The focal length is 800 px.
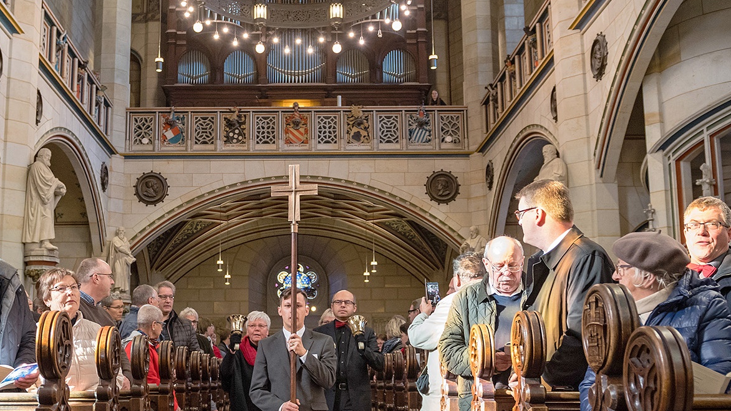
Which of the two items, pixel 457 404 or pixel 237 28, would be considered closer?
pixel 457 404

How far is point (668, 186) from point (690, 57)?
43.4 inches

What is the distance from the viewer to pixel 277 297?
1999 cm

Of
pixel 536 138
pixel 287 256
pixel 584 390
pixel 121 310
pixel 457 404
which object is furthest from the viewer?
pixel 287 256

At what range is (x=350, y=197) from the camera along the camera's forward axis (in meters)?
15.1

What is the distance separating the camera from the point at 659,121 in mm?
7434

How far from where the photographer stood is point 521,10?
44.8ft

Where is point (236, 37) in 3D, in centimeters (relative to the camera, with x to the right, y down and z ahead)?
(-270, -350, 1671)

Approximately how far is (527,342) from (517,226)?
11.9m

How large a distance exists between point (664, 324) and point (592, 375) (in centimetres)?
26

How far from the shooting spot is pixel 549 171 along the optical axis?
8656 millimetres

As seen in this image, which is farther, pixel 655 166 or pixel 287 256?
pixel 287 256

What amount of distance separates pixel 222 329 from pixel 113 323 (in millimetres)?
14060

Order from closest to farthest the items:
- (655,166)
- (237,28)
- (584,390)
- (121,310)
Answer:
1. (584,390)
2. (121,310)
3. (655,166)
4. (237,28)

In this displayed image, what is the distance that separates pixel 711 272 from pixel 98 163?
1019cm

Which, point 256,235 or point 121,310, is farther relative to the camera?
point 256,235

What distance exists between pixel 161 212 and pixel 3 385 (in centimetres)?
1022

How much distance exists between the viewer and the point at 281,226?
18.9 metres

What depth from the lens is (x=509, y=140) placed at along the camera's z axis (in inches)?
443

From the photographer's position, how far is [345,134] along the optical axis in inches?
526

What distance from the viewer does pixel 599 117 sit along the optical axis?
8.20 meters

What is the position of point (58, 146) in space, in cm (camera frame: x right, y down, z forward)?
(-412, -79, 1046)

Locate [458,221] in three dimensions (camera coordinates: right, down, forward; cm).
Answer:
(148, 26, 1306)
